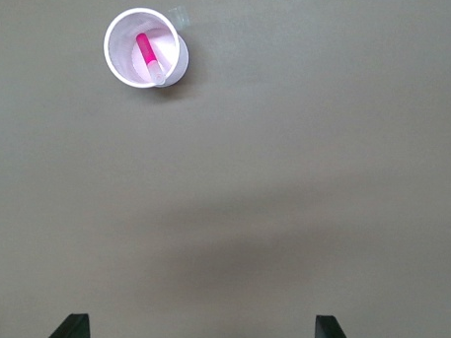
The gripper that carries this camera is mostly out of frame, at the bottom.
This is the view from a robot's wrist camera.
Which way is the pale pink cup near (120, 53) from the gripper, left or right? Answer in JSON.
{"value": "left"}

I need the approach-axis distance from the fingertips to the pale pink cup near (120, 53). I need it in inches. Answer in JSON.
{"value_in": 13.5}

